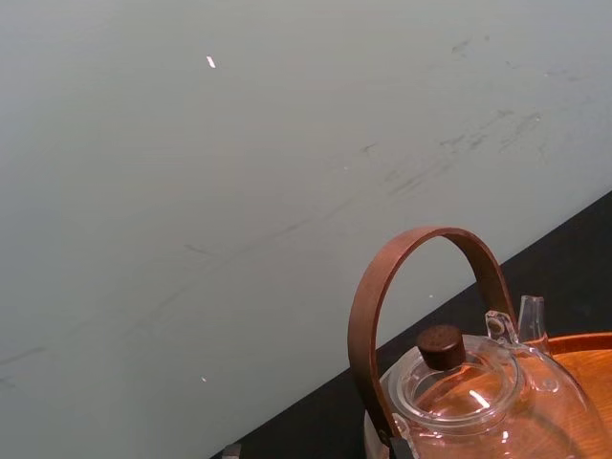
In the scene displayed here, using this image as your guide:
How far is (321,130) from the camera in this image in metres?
0.39

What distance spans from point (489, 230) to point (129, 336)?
0.43m

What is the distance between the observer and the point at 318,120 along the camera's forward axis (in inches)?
15.42

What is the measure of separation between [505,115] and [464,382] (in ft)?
1.24

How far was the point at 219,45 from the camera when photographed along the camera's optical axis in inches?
13.89

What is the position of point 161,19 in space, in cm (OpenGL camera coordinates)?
(-13.3, 18.8, -33.6)

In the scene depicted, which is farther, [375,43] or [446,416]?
[375,43]

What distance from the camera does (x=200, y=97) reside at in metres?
0.36

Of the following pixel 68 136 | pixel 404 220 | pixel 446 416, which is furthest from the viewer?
pixel 404 220

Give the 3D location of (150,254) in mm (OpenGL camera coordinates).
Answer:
(-156, -25, -373)

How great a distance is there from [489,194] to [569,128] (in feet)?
0.47

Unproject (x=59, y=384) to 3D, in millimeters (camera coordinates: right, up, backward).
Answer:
(-250, -156, -376)

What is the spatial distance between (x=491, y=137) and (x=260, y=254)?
0.31m

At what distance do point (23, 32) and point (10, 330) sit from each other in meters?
0.27

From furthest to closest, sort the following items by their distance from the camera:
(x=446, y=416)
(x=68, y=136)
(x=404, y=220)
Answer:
(x=404, y=220) → (x=68, y=136) → (x=446, y=416)

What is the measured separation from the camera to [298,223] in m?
0.41

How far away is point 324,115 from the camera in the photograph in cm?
39.2

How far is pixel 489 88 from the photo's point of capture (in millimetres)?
439

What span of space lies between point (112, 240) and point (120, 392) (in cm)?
16.3

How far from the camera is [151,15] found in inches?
13.15

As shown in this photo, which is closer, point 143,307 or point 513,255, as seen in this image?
point 143,307

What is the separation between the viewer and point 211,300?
0.40 metres

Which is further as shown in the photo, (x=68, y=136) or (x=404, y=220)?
(x=404, y=220)
